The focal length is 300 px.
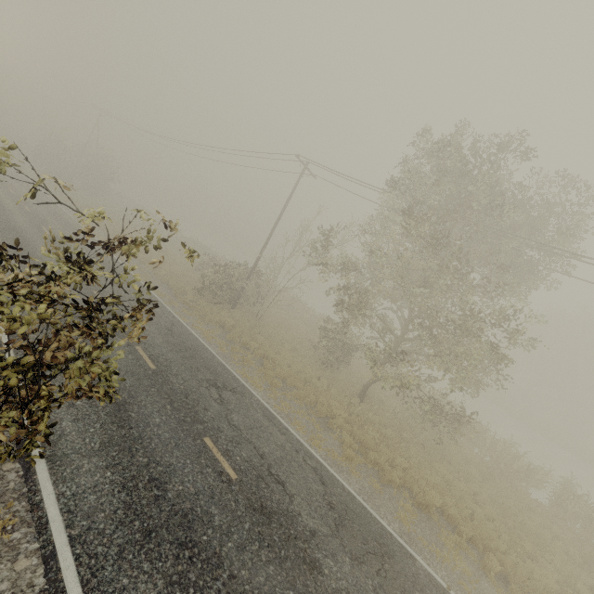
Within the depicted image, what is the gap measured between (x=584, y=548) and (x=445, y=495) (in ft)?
23.9

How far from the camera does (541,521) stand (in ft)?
43.4

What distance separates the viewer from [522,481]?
646 inches

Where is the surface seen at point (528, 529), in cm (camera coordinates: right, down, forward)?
(995, 999, 1276)

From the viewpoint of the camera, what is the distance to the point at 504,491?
48.1ft

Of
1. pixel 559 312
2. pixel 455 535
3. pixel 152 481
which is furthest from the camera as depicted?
pixel 559 312

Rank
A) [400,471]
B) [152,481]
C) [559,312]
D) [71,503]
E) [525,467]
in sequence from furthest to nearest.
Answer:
[559,312]
[525,467]
[400,471]
[152,481]
[71,503]

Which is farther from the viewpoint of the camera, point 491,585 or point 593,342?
point 593,342

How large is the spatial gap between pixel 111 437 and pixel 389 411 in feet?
46.7

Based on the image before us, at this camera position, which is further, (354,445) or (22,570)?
(354,445)

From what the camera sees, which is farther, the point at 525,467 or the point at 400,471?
the point at 525,467

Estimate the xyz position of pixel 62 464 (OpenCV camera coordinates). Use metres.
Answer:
(-4.85, 3.47, 6.14)

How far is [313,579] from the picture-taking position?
620cm

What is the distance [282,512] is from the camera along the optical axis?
7395 mm

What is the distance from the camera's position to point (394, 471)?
1153 centimetres

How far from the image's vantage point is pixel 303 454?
10.1m

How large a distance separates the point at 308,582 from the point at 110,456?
16.5 feet

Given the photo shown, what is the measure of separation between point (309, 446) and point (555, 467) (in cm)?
2779

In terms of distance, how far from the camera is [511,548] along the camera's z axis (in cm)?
1084

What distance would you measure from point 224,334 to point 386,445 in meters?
10.3

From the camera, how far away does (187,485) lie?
689cm
